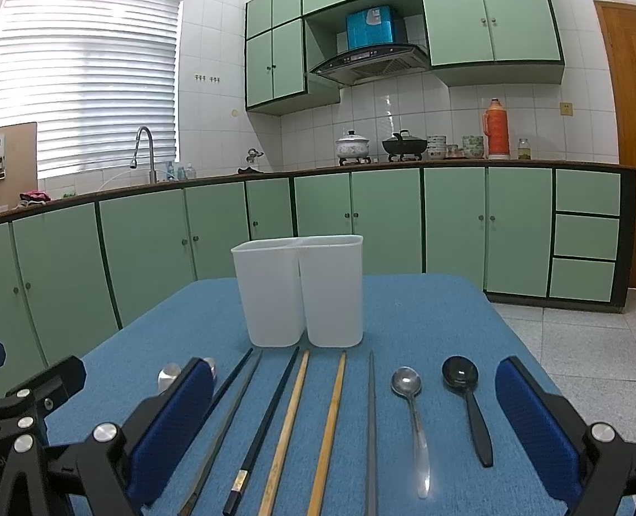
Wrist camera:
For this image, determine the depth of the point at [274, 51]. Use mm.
2295mm

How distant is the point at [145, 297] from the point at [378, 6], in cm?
231cm

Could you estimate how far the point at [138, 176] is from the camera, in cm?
190cm

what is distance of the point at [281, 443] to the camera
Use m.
0.23m

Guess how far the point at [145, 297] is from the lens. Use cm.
151cm

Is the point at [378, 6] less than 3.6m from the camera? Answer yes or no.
yes

